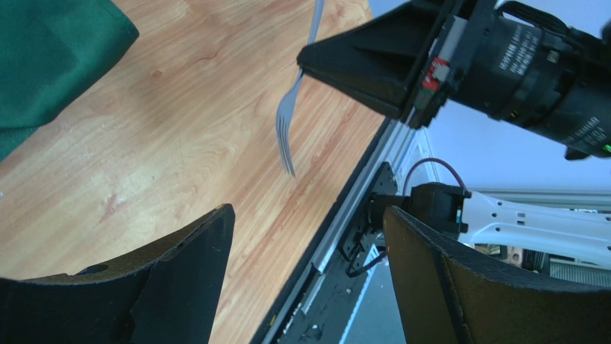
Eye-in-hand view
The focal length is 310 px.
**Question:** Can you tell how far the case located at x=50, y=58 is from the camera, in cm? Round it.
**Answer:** approx. 19 centimeters

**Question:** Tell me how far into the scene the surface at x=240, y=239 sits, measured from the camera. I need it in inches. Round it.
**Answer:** approx. 13 inches

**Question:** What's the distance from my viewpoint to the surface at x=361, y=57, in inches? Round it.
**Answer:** approx. 8 inches

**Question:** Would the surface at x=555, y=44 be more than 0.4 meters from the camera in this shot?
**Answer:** no

